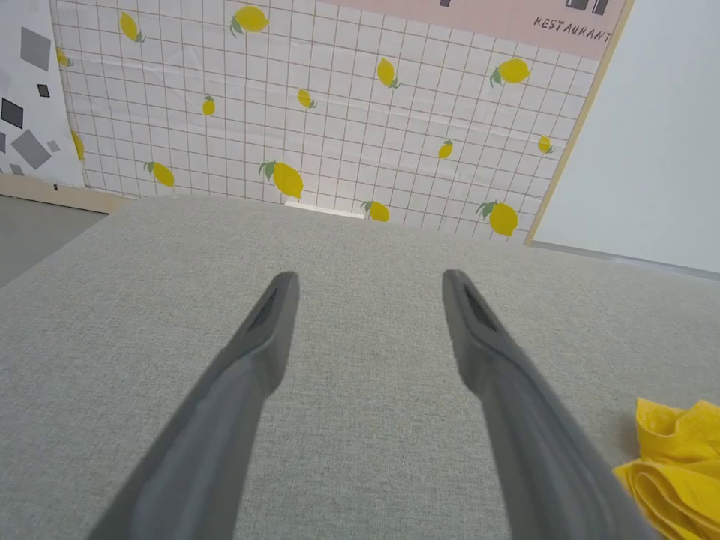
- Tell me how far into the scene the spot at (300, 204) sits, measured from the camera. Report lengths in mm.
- 1008mm
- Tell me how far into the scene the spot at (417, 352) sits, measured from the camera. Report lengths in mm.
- 278mm
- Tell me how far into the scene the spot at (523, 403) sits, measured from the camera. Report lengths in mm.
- 66mm
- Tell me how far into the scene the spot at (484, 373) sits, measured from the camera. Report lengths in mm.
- 79mm
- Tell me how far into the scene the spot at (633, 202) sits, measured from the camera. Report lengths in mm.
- 1116mm
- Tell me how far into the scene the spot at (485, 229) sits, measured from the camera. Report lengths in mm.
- 1007mm
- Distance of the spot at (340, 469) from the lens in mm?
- 203mm
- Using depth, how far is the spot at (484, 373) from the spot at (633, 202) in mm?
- 1343mm
